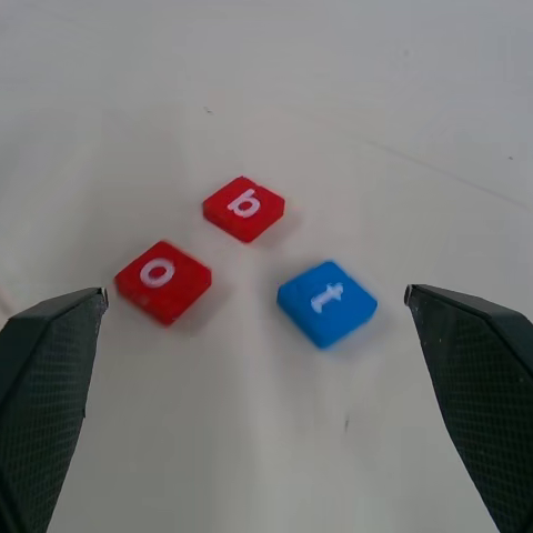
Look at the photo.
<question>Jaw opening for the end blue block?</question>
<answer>~3.2 centimeters.</answer>
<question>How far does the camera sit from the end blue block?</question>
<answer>~18.3 centimeters.</answer>
